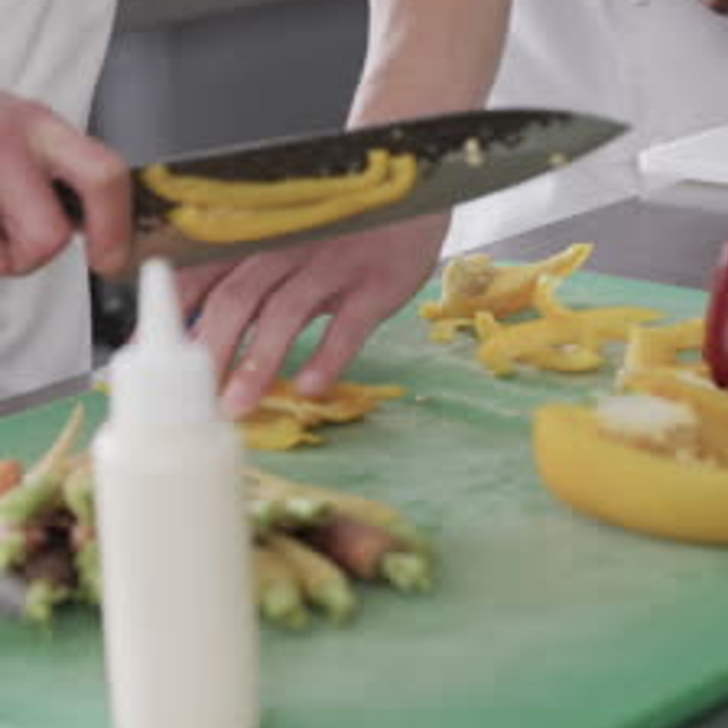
> Set the gripper width for the squeeze bottle cap at pixel (160,362): how wide is it? (Unit: m) Format: JSON
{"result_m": 0.03}
> What's the grasp width for the chef's knife at pixel (346,151)? (Unit: m) Format: JSON
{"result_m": 0.04}
> how far the sliced yellow pepper at pixel (687,489) from the chef's knife at pixel (346,151)
(Unit: m) Format: JSON
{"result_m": 0.19}
> How long is the squeeze bottle cap at pixel (160,362) from one end to the other? (Unit: m) Format: JSON
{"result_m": 0.05}
